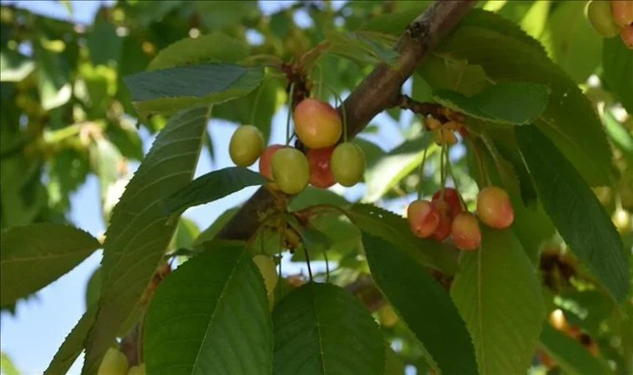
What width must the gripper clear to close on the green leaf near (536, 69), in cm? Answer in JSON.

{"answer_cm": 4.9}

How much is the width of the small green fruit near (290, 170), in cm? Answer in JSON.

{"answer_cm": 1.4}

width of the cherry near (317, 123), in cm? Answer in JSON.

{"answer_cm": 2.0}

Checking: how far is the small green fruit near (290, 170) from my camera right now, in cm? Answer in JSON.

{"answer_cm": 52.5}

Need to know how long the cluster of cherry near (299, 163) is before moving on. Report lengths in cm. Answer in JSON.

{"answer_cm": 5.1}

